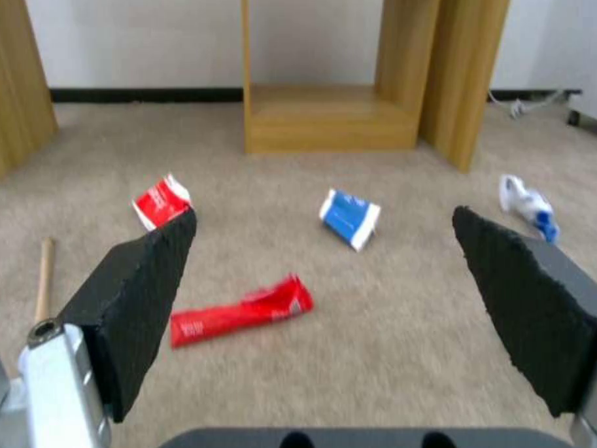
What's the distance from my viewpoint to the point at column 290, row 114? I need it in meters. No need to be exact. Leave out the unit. 1.01
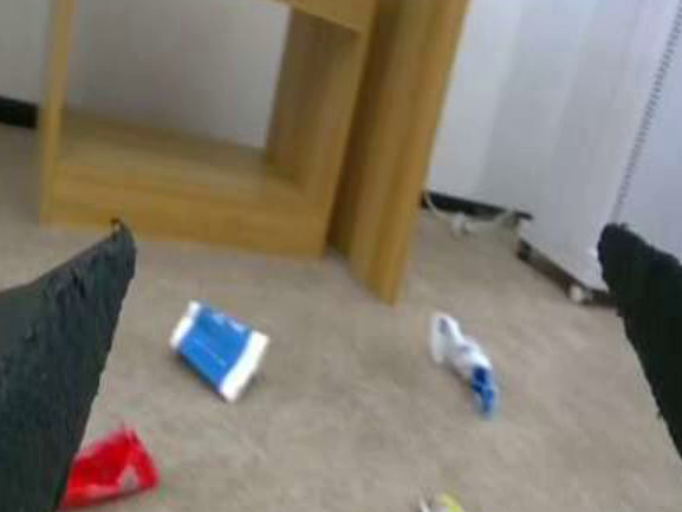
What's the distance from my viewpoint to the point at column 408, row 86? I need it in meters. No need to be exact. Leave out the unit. 1.16
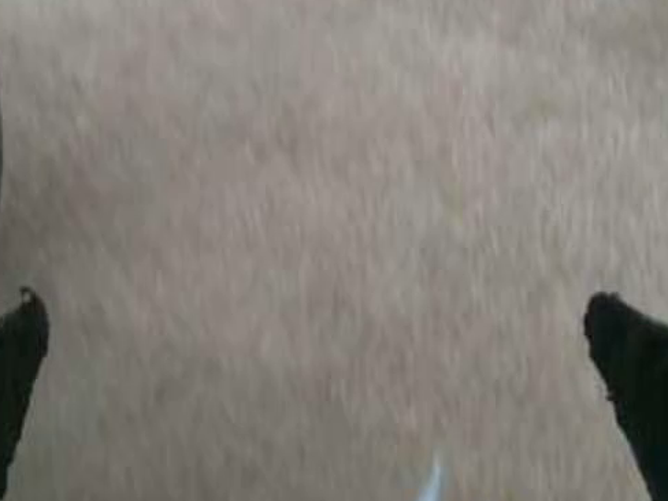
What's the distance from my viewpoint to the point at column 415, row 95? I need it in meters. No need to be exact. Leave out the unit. 0.24
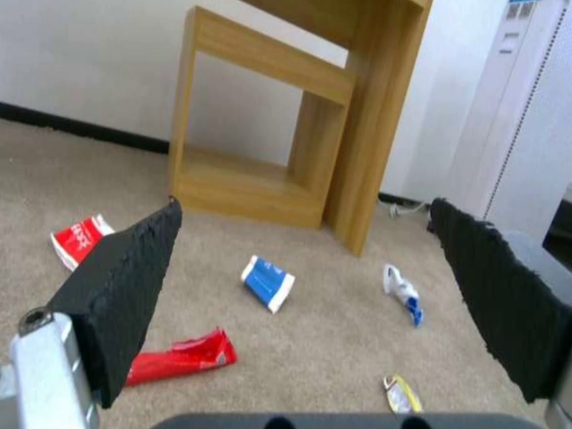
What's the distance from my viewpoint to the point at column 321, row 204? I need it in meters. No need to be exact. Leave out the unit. 1.22
